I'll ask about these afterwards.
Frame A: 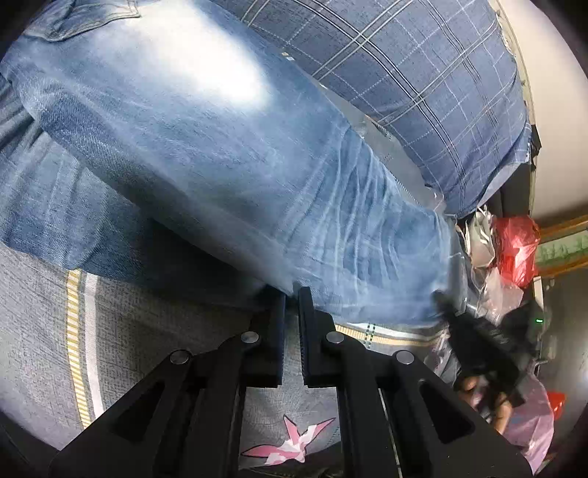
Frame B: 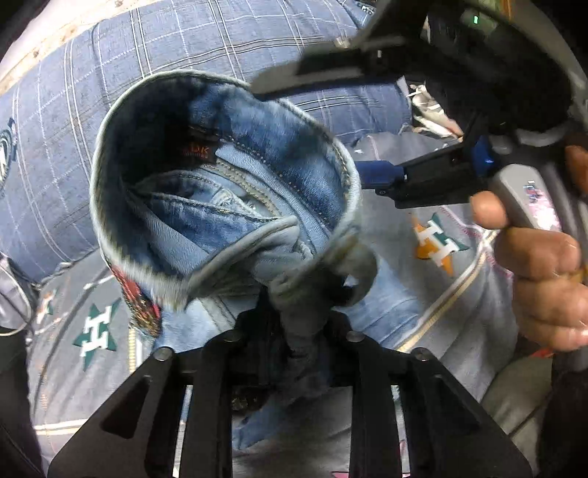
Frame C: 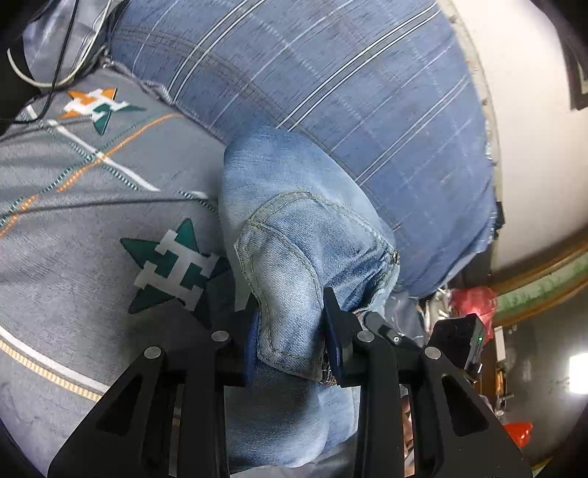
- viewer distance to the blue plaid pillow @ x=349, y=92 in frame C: 252mm
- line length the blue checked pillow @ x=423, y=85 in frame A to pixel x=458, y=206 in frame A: 419mm
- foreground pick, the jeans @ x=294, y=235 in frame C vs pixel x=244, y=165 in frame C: the jeans @ x=294, y=235 in frame C
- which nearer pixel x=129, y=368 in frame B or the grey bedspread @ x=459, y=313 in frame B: pixel x=129, y=368 in frame B
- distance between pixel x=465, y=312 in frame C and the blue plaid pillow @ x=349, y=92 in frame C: 864mm
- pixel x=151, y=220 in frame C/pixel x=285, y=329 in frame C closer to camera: pixel x=285, y=329 in frame C
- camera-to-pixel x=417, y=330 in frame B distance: 186mm
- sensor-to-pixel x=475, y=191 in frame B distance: 84mm
